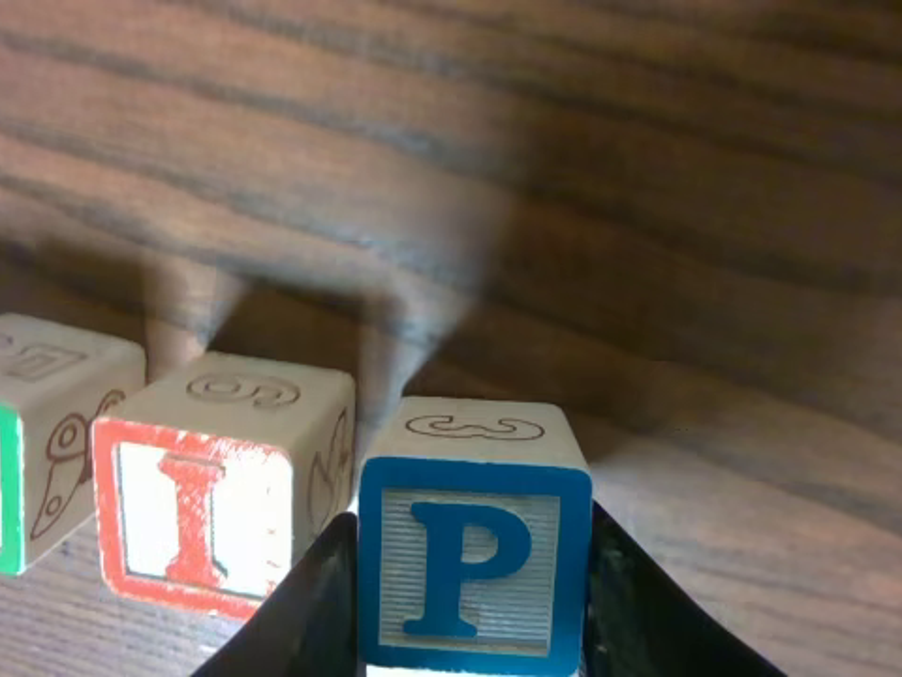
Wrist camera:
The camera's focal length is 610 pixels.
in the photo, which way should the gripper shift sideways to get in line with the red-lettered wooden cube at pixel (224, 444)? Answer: Left.
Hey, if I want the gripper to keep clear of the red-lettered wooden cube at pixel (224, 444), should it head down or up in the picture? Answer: Down.
